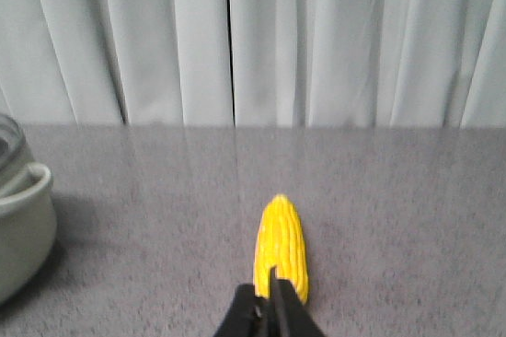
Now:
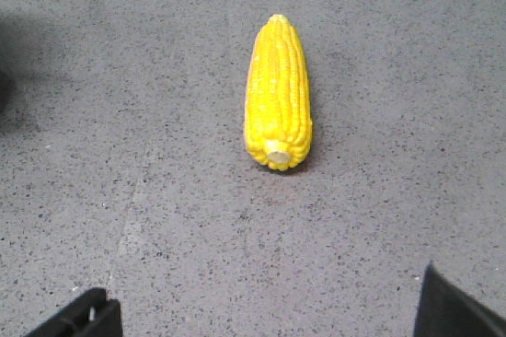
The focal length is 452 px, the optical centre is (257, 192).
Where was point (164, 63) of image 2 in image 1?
[189, 232]
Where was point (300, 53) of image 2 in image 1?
[297, 225]
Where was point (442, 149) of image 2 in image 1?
[419, 301]
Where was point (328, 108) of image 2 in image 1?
[322, 266]
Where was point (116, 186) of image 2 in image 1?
[145, 331]
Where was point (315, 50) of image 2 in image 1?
[310, 221]
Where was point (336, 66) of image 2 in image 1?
[327, 234]
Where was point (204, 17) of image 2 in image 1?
[222, 197]
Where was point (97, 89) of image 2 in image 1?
[134, 253]
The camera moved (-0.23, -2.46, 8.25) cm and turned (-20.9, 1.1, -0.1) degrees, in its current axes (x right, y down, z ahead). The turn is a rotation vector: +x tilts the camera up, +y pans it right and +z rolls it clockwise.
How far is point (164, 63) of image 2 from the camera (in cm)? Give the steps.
Same point in image 1: (189, 232)
Lens distortion: small
Corrected for the turn = (189, 232) rotated by (20.9, -1.1, 0.1) degrees = (177, 63)
Parallax in x = 177 - 164 = 13 px
Pixels from centre = 177 - 257 = -80 px
Depth = (focal length * move right - pixels from centre * move ahead) / parallax = (452 * (-0.23) - (-80) * 8.25) / 13 = (-103.96 - (-660)) / 13 = 556.04 / 13 = 42.8 cm
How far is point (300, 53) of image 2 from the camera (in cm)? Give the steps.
Same point in image 1: (297, 225)
Lens distortion: small
Corrected for the turn = (297, 225) rotated by (20.9, -1.1, 0.1) degrees = (290, 56)
Parallax in x = 290 - 300 = -10 px
Pixels from centre = 290 - 257 = 33 px
Depth = (focal length * move right - pixels from centre * move ahead) / parallax = (452 * (-0.23) - 33 * 8.25) / (-10) = (-103.96 - 272.25) / (-10) = -376.21 / (-10) = 37.6 cm
